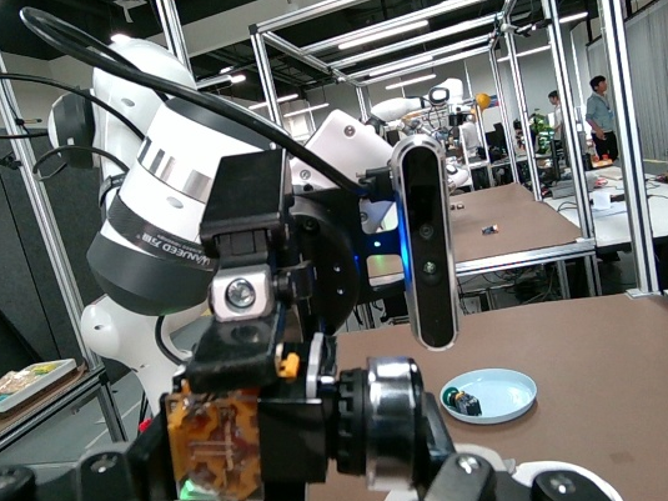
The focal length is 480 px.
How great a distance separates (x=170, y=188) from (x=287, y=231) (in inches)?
7.93

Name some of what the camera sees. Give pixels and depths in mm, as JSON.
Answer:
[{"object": "black barrel", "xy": [386, 425], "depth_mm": 125}, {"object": "tan block", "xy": [217, 441], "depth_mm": 127}]

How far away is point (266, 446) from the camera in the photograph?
12.6cm

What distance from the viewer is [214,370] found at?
0.12 m

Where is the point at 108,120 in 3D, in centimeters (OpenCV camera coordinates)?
(-22.8, -13.1, 48.4)

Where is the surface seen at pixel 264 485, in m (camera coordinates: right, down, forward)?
(-0.018, 0.062, 0.129)

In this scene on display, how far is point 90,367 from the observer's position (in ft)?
5.76

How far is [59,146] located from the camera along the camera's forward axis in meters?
0.52

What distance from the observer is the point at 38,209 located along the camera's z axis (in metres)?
1.61

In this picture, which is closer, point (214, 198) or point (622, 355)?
point (214, 198)

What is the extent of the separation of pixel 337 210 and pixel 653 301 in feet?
4.24

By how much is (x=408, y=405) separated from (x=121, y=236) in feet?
0.90

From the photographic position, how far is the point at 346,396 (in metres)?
0.13

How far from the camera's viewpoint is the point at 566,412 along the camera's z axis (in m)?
0.86

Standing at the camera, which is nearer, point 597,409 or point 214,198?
point 214,198

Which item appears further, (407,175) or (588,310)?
(588,310)

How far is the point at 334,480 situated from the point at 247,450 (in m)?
0.78

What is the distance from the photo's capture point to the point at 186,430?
0.13m
